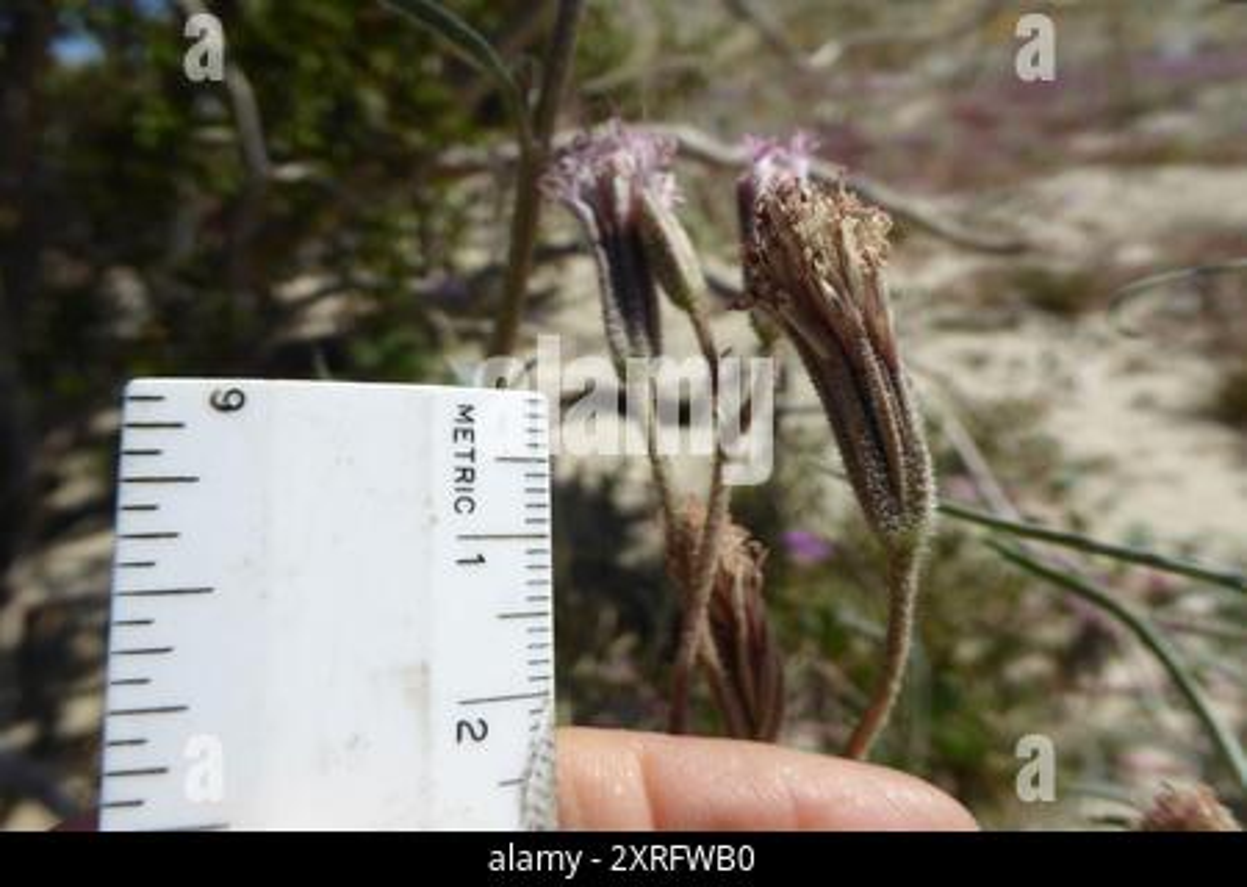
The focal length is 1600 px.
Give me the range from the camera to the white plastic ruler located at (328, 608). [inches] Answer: 3.9 inches
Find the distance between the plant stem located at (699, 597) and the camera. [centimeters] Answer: 11.1 centimeters
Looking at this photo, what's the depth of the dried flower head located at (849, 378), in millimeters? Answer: 104 millimeters
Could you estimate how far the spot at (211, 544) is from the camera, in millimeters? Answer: 99 millimeters
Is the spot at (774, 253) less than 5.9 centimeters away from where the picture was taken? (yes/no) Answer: no
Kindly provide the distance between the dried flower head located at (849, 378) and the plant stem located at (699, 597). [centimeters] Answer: 1.9 centimeters
